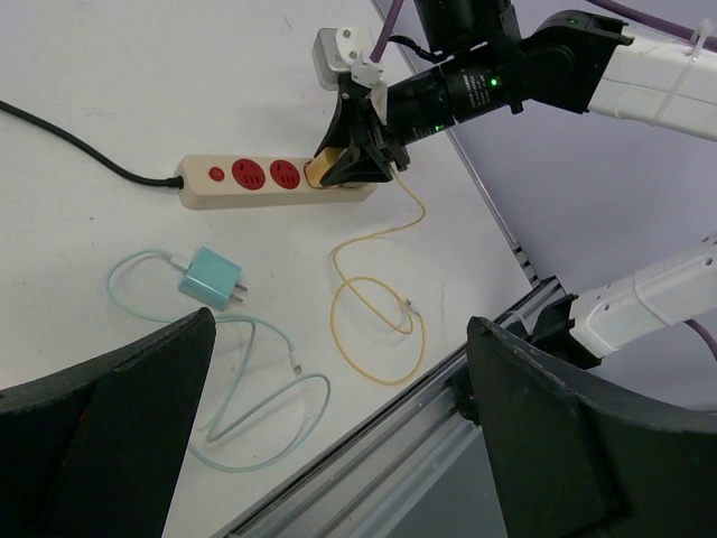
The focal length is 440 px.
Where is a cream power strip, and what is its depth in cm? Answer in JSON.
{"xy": [220, 182], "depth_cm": 43.2}
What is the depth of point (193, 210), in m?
0.435
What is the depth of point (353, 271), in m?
0.531
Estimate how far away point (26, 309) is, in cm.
32.5
